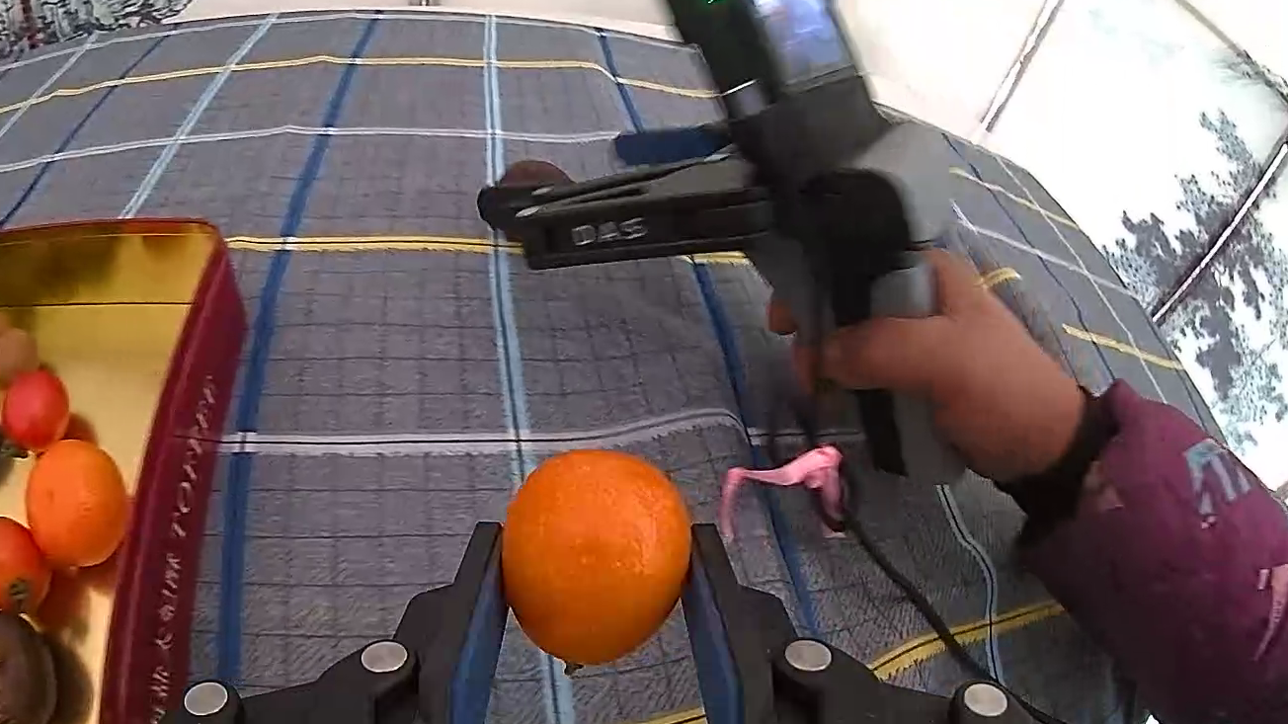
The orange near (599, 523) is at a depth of 9.9 cm.
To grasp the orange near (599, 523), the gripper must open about 3.3 cm.
